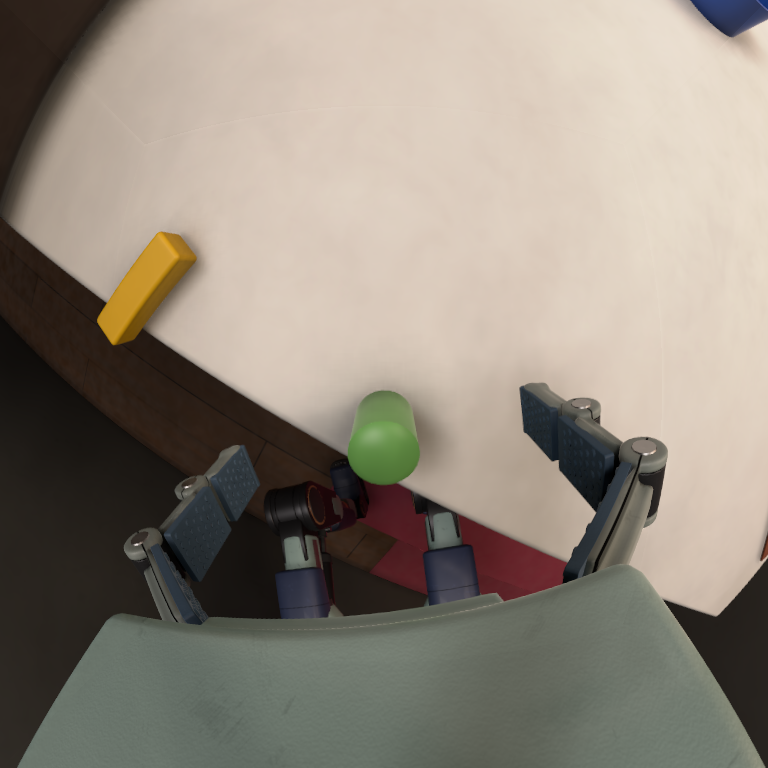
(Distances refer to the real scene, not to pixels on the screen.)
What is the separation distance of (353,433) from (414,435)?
3.0cm

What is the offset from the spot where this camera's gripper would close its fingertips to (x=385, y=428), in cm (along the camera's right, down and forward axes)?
(0.2, -0.6, -0.1)

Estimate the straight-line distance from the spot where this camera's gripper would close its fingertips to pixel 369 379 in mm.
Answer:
56

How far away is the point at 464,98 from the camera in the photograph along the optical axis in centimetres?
16.4

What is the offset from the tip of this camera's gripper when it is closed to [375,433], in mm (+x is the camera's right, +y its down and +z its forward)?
(-3, -4, -2)

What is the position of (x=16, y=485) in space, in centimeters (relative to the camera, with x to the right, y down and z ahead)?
(-100.4, 27.7, 56.2)

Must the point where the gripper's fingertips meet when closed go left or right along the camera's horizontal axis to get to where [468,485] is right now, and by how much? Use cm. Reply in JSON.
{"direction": "right", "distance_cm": 6.0}

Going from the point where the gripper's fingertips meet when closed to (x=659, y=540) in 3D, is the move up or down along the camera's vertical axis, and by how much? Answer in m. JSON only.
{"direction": "down", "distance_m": 0.132}

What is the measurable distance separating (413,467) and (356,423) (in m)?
0.037

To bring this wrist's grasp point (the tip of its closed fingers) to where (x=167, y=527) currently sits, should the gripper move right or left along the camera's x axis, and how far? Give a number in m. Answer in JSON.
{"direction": "left", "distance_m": 0.080}

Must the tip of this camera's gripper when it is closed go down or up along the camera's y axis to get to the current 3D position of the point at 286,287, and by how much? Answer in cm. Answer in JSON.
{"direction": "up", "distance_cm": 8.4}

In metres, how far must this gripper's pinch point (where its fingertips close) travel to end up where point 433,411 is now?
0.062

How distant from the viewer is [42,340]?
958mm

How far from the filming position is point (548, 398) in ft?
0.446

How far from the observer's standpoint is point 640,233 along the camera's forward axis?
18.4 cm

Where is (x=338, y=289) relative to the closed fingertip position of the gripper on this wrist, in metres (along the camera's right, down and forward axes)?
(-0.025, -0.082, 0.032)

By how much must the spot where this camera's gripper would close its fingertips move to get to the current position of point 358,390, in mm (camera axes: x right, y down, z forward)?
(-15, -23, 48)

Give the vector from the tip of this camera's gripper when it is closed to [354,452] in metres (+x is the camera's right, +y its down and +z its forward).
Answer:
(-0.013, 0.006, 0.002)

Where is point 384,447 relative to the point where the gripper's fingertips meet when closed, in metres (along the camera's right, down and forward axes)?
(0.001, 0.003, 0.000)

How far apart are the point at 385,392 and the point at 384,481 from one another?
0.191 ft
